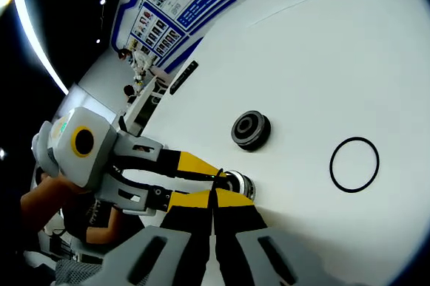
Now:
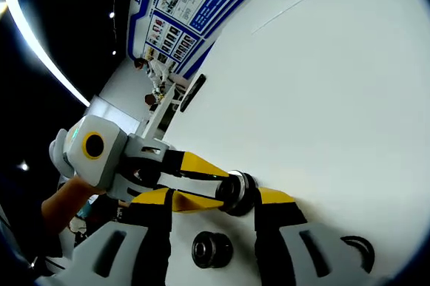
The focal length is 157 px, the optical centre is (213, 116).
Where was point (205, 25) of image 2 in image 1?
[192, 22]
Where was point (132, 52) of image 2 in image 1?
[115, 43]
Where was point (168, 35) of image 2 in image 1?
[154, 29]
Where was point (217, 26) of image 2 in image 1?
[203, 24]
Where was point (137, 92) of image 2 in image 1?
[115, 82]
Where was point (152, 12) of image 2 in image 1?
[142, 3]
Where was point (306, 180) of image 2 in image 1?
[310, 112]
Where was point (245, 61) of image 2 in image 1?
[242, 48]
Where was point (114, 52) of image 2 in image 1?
[98, 41]
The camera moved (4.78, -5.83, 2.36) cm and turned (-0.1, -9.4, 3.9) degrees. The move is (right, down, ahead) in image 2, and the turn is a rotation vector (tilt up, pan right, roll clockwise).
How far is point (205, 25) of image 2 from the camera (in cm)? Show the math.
Same point in image 1: (192, 22)
Lens distortion: too large to triangulate
Depth by eye ≈ 222.4 cm
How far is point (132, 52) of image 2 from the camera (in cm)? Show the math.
Same point in image 1: (115, 43)
Lens distortion: too large to triangulate
Depth by eye ≈ 350.8 cm
